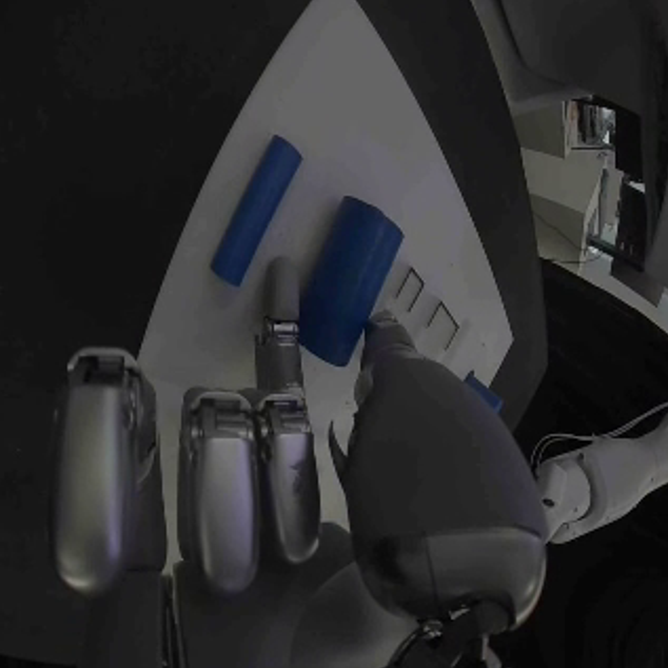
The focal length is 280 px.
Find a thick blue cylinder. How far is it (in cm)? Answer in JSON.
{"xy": [348, 279], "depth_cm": 12.2}
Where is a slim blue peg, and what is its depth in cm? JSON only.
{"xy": [258, 205], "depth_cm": 10.0}
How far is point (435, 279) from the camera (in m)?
0.193
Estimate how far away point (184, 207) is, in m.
0.099
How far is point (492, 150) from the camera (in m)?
0.178
